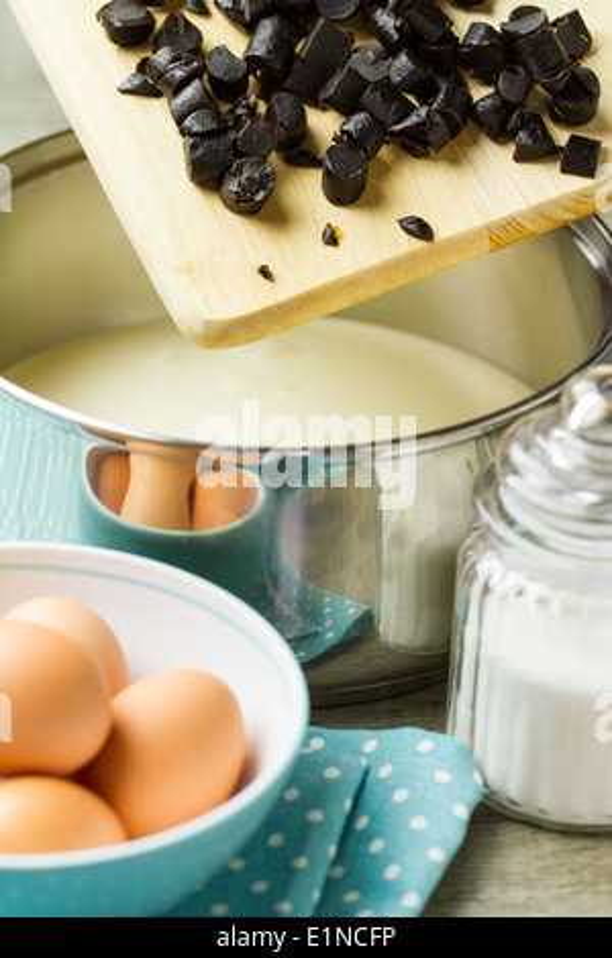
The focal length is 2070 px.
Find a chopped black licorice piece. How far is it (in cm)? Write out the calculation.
Position in the image: (319, 60)
Endpoints: (298, 94), (337, 27)
Size in the image = sqrt((337 - 298)^2 + (94 - 27)^2) = 78 px
Physical size ≈ 2.9 cm
Distance = focal length * physical size / size in the image = 2070 * 2.9 / 78 = 77.0 cm
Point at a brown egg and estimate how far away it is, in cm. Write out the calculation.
Position in the image: (170, 751)
Endpoints: (123, 820), (219, 679)
Size in the image = sqrt((219 - 123)^2 + (820 - 679)^2) = 171 px
Physical size ≈ 5.2 cm
Distance = focal length * physical size / size in the image = 2070 * 5.2 / 171 = 62.9 cm
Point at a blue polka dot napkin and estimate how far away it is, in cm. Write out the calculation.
Position in the image: (353, 830)
Endpoints: (178, 916), (472, 761)
Size in the image = sqrt((472 - 178)^2 + (916 - 761)^2) = 332 px
Physical size ≈ 10.8 cm
Distance = focal length * physical size / size in the image = 2070 * 10.8 / 332 = 67.3 cm
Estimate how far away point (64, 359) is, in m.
0.908
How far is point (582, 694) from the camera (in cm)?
66.8
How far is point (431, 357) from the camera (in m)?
0.922
